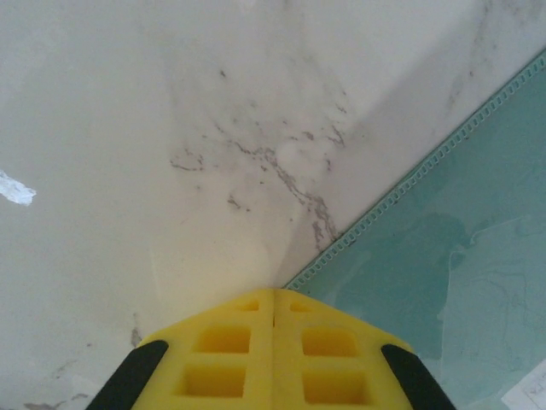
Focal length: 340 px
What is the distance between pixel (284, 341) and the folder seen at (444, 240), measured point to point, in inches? It's about 2.5 inches.
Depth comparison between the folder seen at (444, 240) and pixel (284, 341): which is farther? That would be the folder seen at (444, 240).
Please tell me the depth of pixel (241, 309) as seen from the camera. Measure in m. Roughly 0.079 metres.
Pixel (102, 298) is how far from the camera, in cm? Roughly 7.6 centimetres from the viewpoint.
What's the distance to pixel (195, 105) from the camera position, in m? 0.065 metres or so.
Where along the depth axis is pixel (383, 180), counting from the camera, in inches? 3.4 inches or so.
